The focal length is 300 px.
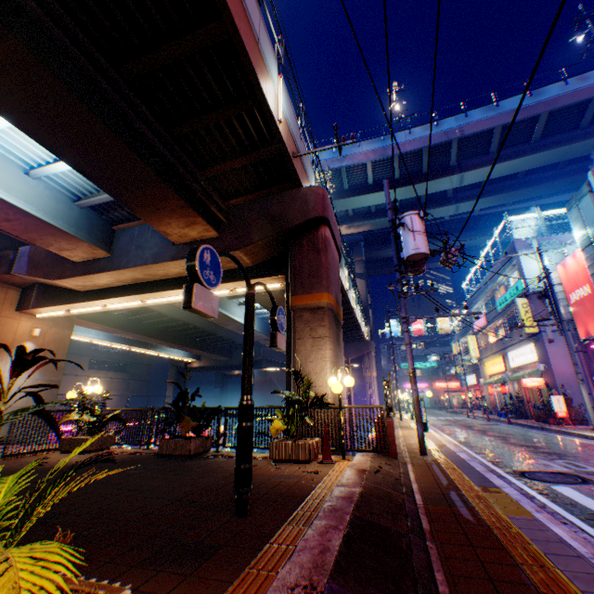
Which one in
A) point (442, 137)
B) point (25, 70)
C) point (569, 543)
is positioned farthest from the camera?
point (442, 137)

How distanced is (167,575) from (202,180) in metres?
10.4

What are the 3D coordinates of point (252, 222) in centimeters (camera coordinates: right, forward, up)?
(-171, 1149, 289)

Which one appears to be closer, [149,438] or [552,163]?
[149,438]

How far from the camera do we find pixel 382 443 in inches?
317

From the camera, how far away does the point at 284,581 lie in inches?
89.8

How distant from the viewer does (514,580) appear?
267 cm

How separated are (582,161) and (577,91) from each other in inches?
368

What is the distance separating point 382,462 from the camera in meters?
7.00

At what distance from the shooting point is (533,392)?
24.1 metres

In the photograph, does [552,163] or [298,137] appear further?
[552,163]

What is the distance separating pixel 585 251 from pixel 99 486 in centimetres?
2365

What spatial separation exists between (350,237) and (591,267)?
3138 centimetres

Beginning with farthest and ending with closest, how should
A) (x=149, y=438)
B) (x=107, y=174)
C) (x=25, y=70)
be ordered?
1. (x=149, y=438)
2. (x=107, y=174)
3. (x=25, y=70)

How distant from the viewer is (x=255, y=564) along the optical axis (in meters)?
2.63

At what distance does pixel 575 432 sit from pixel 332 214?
15.3 metres

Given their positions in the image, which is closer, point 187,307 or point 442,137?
point 187,307

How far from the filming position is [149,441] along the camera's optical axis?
31.4 feet

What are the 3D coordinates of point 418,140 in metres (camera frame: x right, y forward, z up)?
(11.87, 29.11, 15.33)

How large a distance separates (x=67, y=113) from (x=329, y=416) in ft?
32.5

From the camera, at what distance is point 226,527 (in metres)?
3.44

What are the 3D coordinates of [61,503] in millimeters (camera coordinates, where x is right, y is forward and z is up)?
(-3466, 4375, -3042)

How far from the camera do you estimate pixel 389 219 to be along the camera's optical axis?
453 inches
